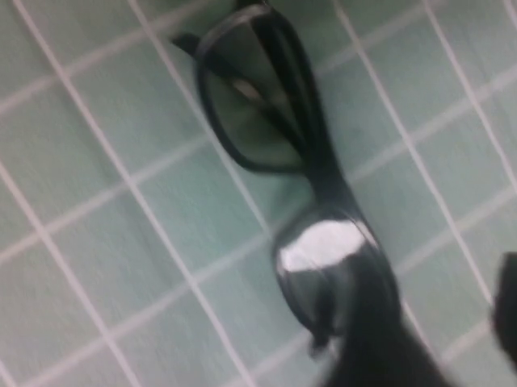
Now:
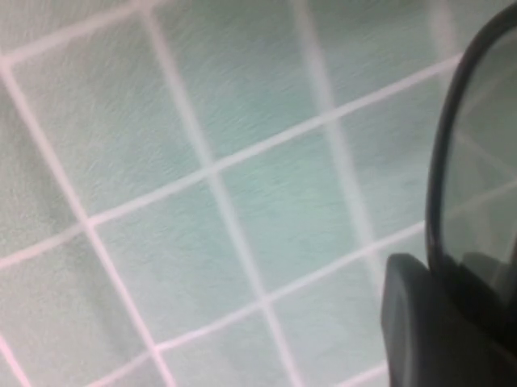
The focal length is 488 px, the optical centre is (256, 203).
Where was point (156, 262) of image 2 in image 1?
[187, 218]
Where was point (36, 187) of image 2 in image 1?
[99, 167]
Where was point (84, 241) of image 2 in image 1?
[134, 205]
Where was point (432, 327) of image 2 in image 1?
on the gripper
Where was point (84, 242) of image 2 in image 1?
[134, 206]
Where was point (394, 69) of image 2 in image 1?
[336, 64]
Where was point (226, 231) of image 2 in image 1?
[235, 190]
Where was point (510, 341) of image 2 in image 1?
on the gripper
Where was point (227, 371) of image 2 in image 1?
[250, 306]
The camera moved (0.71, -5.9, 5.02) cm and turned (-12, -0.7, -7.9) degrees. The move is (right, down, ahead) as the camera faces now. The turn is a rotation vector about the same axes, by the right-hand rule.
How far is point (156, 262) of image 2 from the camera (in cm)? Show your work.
In image 1: (187, 218)
Lens distortion: small
With the camera's turn undone = (187, 218) rotated by (12, 0.7, 7.9) degrees = (198, 106)
Shift in y = 106 − 262 = -156 px
Pixels from centre = 106 − 203 = -97 px
Depth = (focal length × move down − pixels from centre × move ahead) ÷ shift = (488 × (-5.9) − (-97) × 5.02) ÷ (-156) = (-2879.2 − (-486.94)) ÷ (-156) = -2392.26 ÷ (-156) = 15.3 cm
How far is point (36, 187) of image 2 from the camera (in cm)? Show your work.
In image 1: (99, 167)
Lens distortion: small
With the camera's turn undone = (99, 167) rotated by (12, 0.7, 7.9) degrees = (113, 40)
Shift in y = 40 − 187 = -147 px
Pixels from centre = 40 − 203 = -163 px
Depth = (focal length × move down − pixels from centre × move ahead) ÷ shift = (488 × (-5.9) − (-163) × 5.02) ÷ (-147) = (-2879.2 − (-818.26)) ÷ (-147) = -2060.94 ÷ (-147) = 14.0 cm
